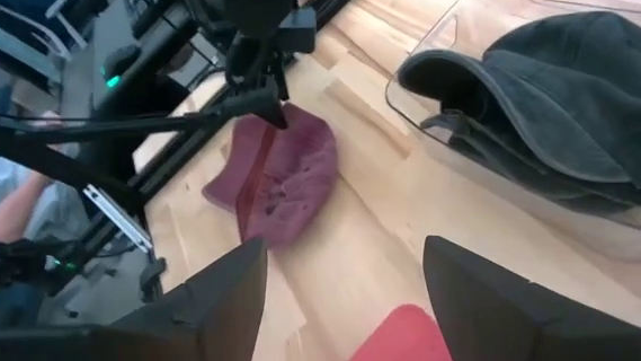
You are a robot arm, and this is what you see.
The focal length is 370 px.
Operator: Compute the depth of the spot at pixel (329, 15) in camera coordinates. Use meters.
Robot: 0.661 m.
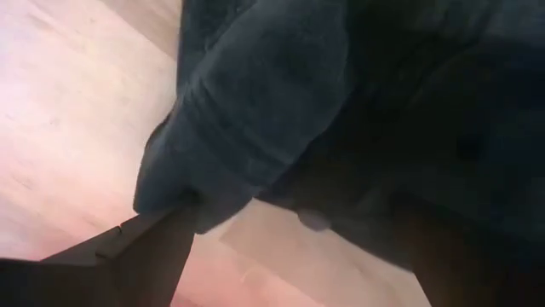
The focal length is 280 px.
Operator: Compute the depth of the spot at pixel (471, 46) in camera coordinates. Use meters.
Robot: 0.126 m.
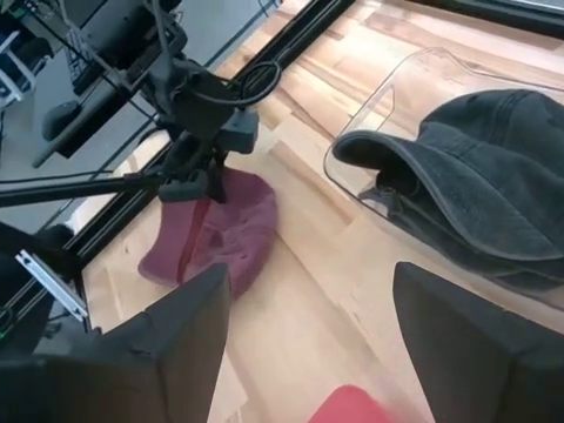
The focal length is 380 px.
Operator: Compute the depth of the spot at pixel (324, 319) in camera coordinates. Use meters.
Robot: 0.411 m.
